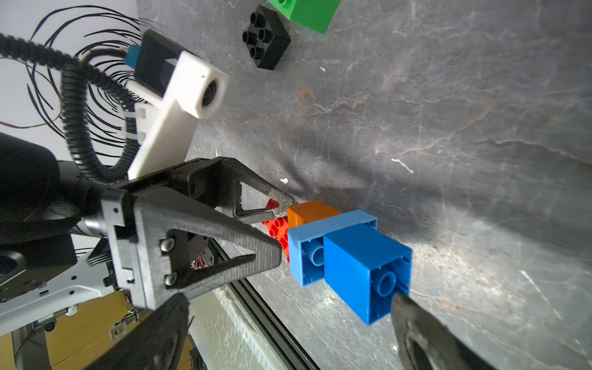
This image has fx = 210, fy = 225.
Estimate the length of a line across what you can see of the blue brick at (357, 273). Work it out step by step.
Physical size ≈ 4.3 cm
Edges: (337, 293), (393, 240)
Size in the image = √((393 − 337)² + (293 − 240)²) = 77 px
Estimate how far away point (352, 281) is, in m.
0.110
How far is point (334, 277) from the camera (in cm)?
12.4
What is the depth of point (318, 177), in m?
0.189
